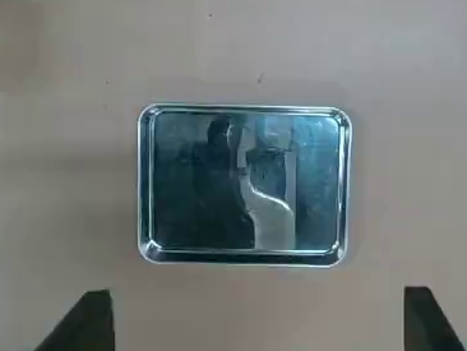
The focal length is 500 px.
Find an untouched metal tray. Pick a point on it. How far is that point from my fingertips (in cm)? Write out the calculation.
Where the fingertips would meet: pixel (262, 291), depth ~ 15.6 cm
Untouched metal tray: pixel (244, 183), depth ~ 62.8 cm
Ahead = object depth - fingertip depth = 62.8 - 15.6 = 47.2 cm
Right of the fingertips ~ -4.9 cm
Down from the fingertips ~ 2.8 cm
Distance = sqrt(ahead**2 + right**2 + down**2) = sqrt(47.2**2 + (-4.9)**2 + 2.8**2) = 47.5 cm
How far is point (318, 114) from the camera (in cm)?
62.0
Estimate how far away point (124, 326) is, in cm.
64.5
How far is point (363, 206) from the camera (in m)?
0.638
